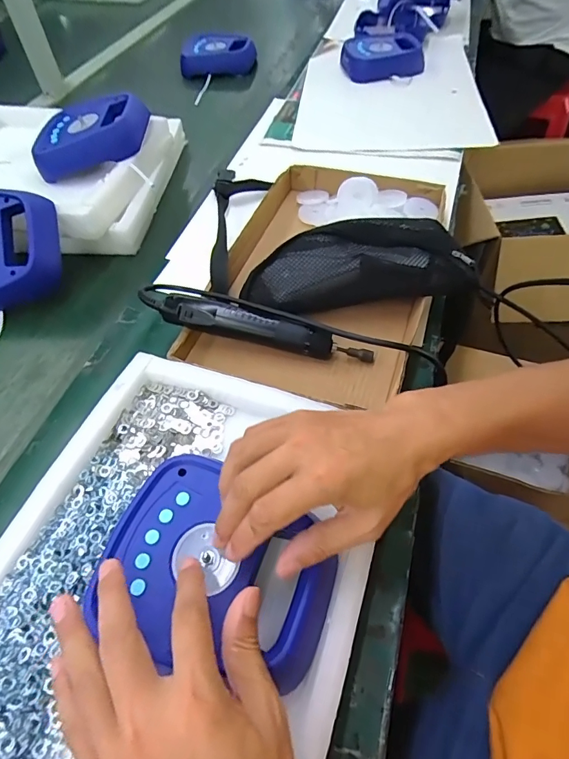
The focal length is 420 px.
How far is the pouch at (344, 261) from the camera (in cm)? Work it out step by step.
Endpoints: (240, 291), (473, 262)
Actual span ≈ 29.6 cm
Apparent span = sqrt((473 - 240)^2 + (291 - 262)^2) = 235 px
Depth = focal length * actual span / apparent span = 420 * 29.6 / 235 = 52.9 cm
